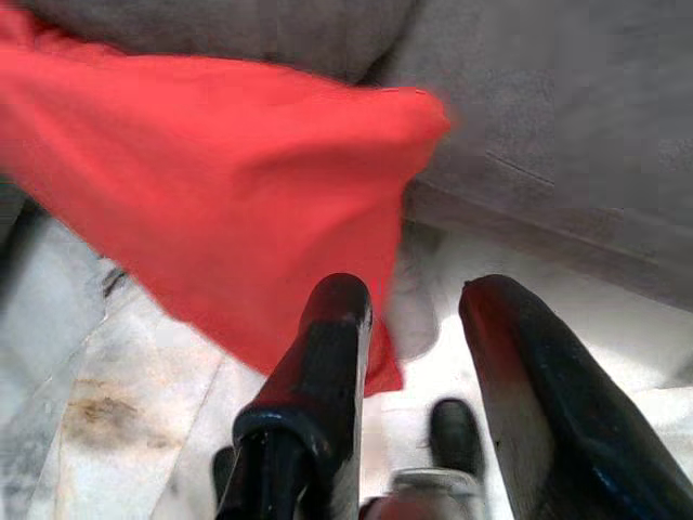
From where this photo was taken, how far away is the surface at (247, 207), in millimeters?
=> 200 mm
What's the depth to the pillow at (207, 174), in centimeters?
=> 19.0 cm
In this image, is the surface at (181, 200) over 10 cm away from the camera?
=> yes
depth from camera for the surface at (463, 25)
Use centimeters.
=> 23.6 cm
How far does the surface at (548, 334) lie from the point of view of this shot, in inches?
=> 2.8 in
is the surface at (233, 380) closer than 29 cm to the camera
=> no
